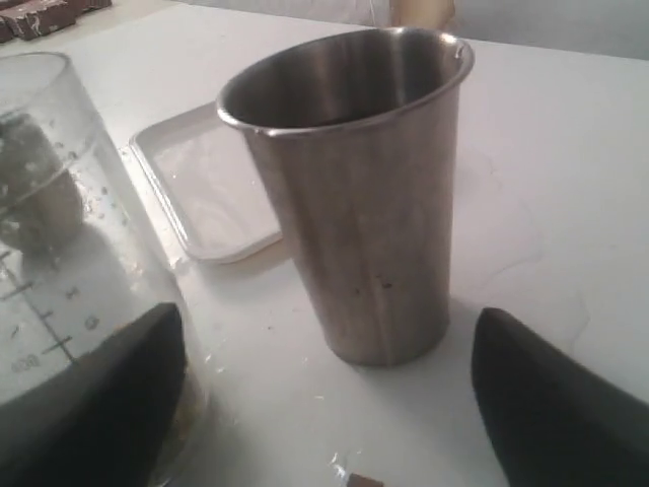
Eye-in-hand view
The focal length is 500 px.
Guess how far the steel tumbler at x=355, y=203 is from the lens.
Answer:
around 149 millimeters
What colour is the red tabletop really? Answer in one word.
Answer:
White
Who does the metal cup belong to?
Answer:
The photo can't tell me who owns the metal cup.
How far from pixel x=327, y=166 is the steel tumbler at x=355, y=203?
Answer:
around 16 millimeters
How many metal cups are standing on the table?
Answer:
Just one.
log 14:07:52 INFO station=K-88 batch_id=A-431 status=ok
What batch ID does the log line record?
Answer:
The batch ID in the log line is A-431.
